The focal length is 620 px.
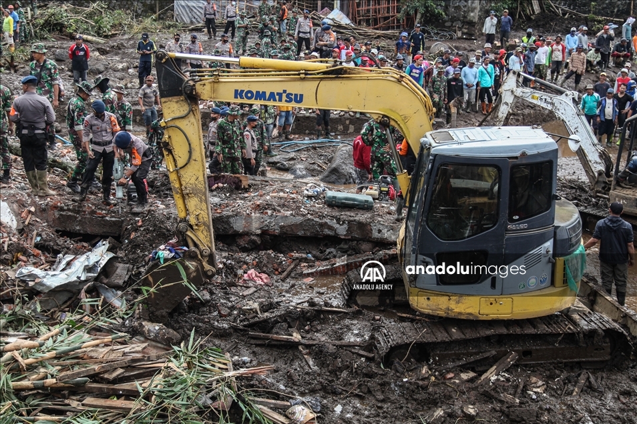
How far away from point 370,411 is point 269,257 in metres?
3.80

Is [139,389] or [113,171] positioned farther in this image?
[113,171]

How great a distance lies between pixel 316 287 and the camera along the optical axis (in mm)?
9250

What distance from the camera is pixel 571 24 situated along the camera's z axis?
84.5ft

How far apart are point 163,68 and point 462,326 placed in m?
4.51

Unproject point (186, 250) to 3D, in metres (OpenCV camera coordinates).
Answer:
(-1.60, 0.46, 7.48)

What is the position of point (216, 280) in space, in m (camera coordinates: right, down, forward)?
(-1.46, 0.98, 8.88)

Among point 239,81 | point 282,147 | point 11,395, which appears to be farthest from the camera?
point 282,147

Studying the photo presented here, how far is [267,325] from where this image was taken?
779 cm

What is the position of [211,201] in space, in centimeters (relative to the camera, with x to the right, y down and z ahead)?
(-185, -18, 1069)

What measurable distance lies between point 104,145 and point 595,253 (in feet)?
29.5

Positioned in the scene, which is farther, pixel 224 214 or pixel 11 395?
pixel 224 214

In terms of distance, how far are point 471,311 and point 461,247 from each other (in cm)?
81

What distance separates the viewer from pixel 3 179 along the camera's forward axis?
10.4m

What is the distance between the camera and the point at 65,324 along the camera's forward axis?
682 centimetres

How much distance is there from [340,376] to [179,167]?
9.99 ft

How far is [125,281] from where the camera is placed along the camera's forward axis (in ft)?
27.3

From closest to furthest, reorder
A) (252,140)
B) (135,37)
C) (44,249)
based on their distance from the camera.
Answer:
1. (44,249)
2. (252,140)
3. (135,37)

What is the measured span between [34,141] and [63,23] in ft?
45.2

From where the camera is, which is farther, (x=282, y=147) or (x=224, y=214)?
(x=282, y=147)

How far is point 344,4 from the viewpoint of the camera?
25.8 m

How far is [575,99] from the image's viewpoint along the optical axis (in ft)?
40.1

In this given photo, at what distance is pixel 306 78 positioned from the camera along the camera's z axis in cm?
696
